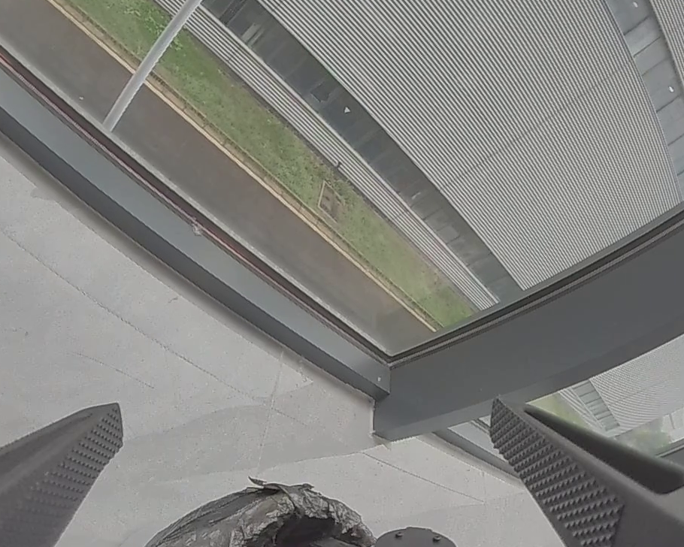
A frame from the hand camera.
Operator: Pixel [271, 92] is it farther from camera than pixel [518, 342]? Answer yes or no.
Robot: No.
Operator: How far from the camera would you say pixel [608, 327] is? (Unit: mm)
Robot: About 575 millimeters.
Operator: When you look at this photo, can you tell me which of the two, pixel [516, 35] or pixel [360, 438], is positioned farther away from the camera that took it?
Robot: Pixel [360, 438].
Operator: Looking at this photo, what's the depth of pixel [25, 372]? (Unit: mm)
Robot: About 365 millimeters.
